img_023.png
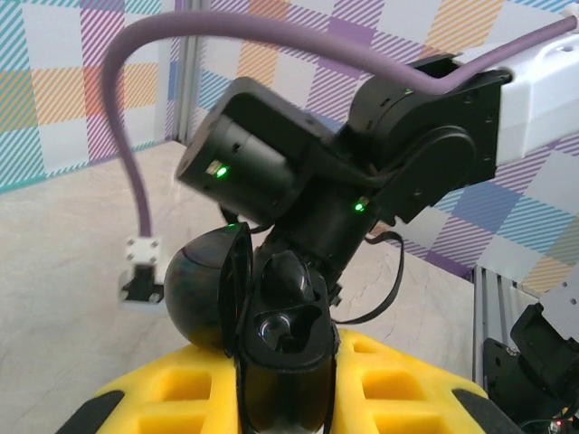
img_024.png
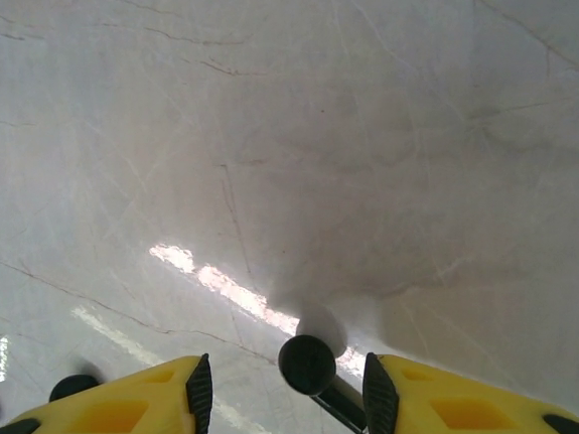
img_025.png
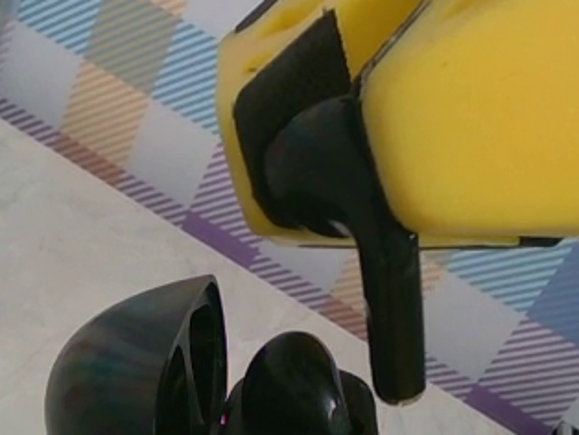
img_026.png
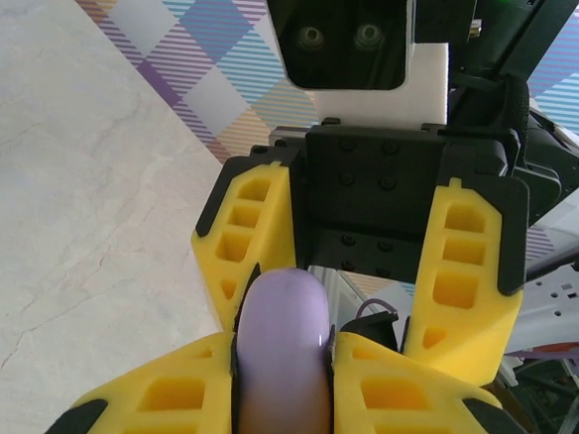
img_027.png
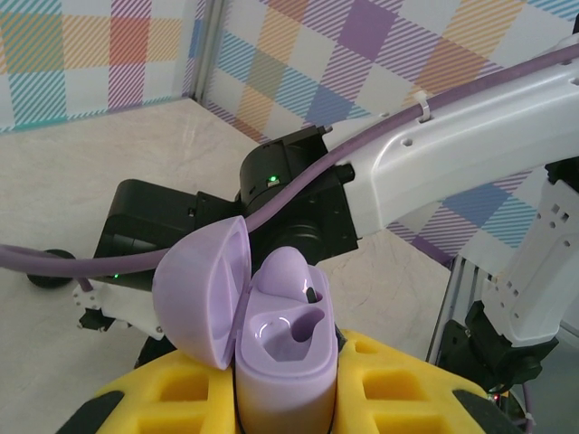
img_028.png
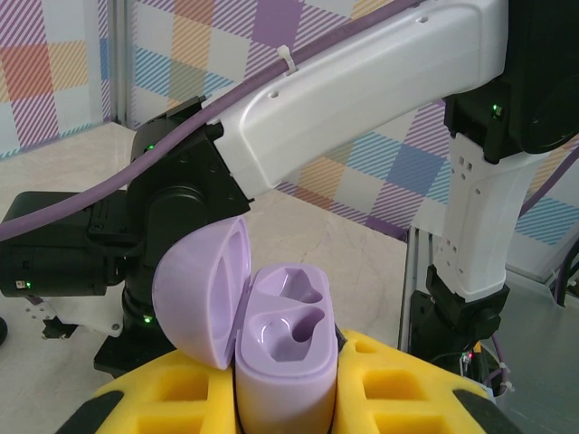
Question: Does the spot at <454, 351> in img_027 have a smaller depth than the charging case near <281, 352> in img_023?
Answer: No

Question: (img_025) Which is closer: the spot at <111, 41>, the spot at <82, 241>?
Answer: spot at <82, 241>

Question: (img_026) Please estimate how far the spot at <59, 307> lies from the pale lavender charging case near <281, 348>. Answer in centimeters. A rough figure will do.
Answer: 31

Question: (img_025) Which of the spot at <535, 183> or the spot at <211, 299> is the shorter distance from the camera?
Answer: spot at <535, 183>

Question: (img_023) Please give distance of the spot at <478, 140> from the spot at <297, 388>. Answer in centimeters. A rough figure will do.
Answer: 17

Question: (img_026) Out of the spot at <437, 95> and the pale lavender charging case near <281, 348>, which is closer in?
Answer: pale lavender charging case near <281, 348>

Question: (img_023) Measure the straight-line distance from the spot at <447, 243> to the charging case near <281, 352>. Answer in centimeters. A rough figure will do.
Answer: 73

